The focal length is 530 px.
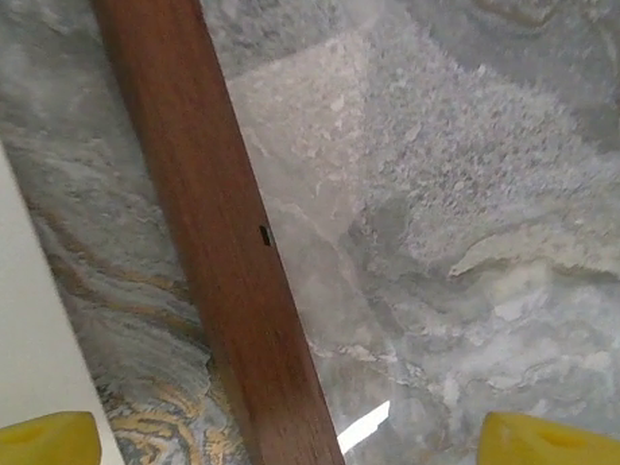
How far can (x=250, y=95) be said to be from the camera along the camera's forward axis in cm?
12.1

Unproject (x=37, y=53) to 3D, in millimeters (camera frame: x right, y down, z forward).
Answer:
(-54, -35, 101)

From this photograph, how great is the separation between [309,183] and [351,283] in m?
0.03

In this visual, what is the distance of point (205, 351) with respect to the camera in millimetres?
118

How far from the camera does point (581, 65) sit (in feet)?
0.55

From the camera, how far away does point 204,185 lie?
108 mm

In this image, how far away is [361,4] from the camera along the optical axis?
0.13m

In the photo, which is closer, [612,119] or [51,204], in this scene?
[51,204]

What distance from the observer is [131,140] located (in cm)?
11.0

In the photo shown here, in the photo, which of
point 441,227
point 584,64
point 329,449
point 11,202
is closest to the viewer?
point 11,202

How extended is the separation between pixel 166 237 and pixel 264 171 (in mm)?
27

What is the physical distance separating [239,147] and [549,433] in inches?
3.00

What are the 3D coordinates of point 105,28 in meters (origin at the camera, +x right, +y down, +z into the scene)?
(-0.041, -0.041, 0.105)

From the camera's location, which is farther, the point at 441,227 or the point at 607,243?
the point at 607,243

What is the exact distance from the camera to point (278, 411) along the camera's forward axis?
4.56 inches

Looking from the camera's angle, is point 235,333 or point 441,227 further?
point 441,227

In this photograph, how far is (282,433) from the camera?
116 millimetres

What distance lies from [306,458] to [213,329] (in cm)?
3.7

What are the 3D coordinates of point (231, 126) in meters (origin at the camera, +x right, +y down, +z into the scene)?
(-0.017, -0.022, 0.110)

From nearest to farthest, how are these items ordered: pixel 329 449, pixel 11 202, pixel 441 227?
pixel 11 202
pixel 329 449
pixel 441 227

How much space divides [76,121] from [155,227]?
0.087ft

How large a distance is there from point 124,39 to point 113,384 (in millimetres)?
71

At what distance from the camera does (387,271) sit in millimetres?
138
